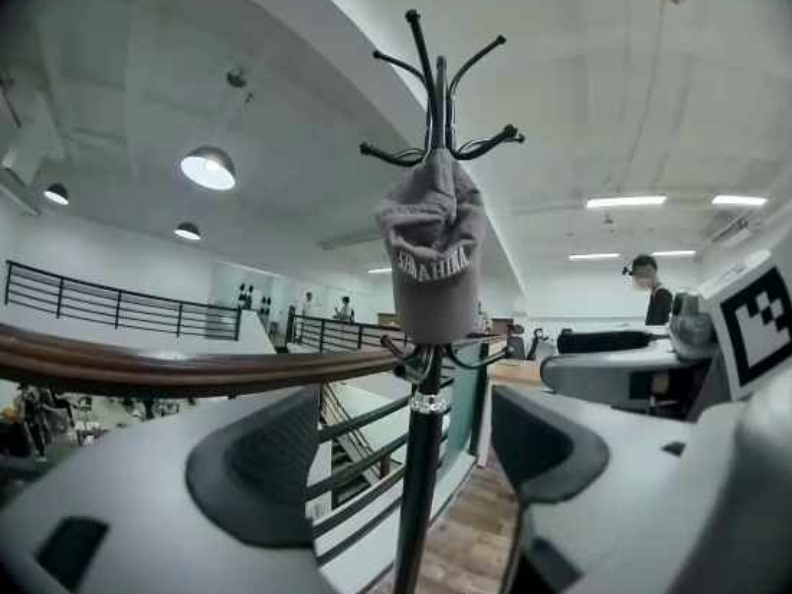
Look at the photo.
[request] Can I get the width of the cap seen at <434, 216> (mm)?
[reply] 105 mm
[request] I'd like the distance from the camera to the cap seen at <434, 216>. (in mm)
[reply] 227 mm
